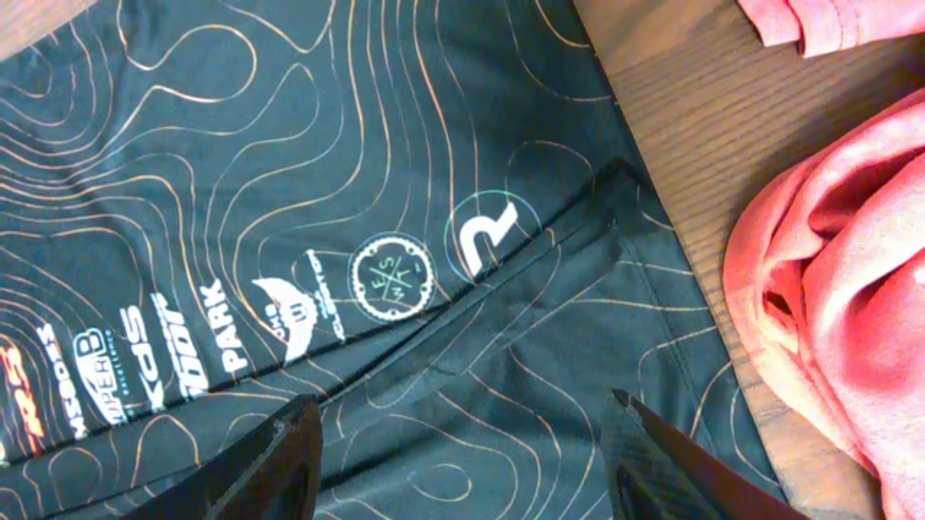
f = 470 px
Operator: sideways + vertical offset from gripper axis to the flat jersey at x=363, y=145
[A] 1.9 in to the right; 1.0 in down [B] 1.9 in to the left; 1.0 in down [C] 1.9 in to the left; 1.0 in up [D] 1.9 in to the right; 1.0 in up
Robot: C
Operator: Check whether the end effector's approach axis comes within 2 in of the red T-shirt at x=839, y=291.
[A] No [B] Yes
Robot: A
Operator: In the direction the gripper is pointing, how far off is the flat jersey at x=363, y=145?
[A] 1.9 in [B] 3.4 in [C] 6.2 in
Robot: C
